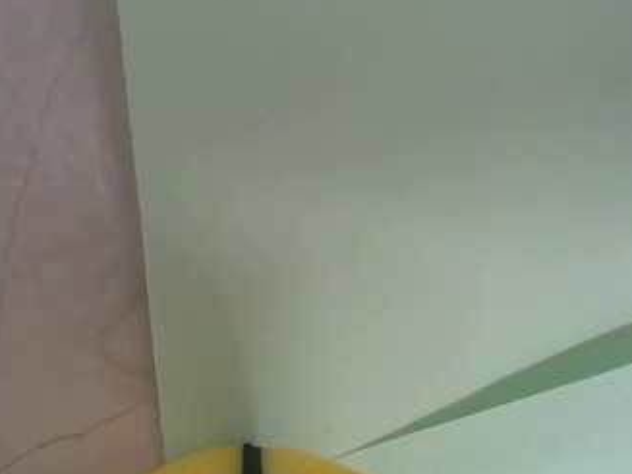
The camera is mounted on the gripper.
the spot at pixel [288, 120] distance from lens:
0.089 m
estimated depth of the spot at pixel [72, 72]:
0.077 m
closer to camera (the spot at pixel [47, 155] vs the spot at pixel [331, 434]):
The spot at pixel [47, 155]
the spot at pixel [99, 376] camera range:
0.085 m
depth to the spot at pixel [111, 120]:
0.080 m
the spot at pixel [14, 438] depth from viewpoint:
0.082 m
